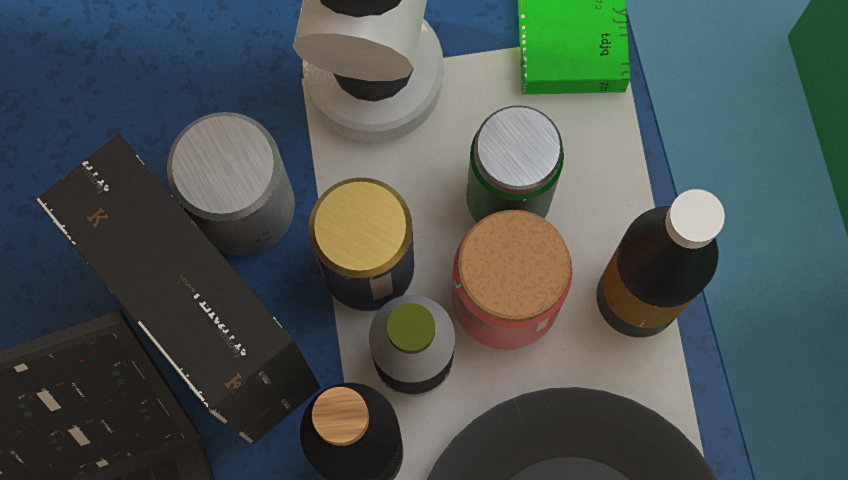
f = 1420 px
Input: Does the box @ [180, 290] measure wider than 100mm across? Reply YES or NO.
Output: NO
Input: In terms of depth, which comes first from the camera: the can @ [232, 183] or the bottle @ [352, 434]?
Output: the bottle
